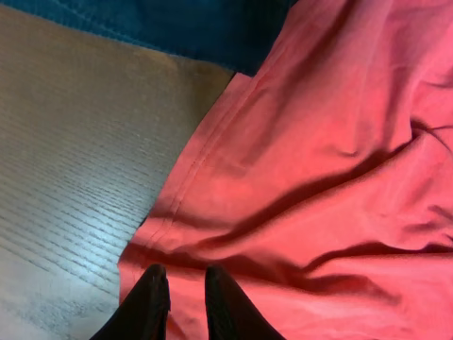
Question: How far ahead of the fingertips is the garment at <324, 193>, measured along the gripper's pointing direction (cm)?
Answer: 13.5

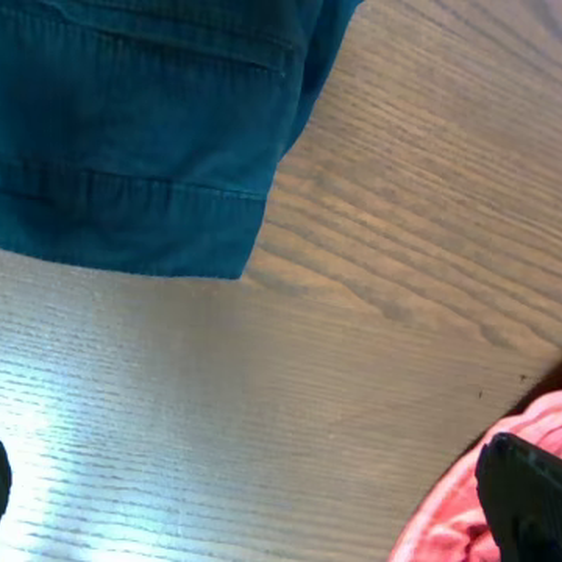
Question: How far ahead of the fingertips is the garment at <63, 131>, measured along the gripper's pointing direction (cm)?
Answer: 12.3

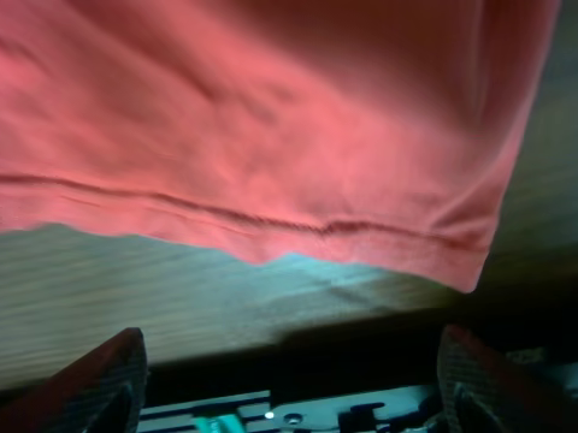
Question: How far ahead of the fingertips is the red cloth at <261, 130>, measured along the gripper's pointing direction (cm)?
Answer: 3.9

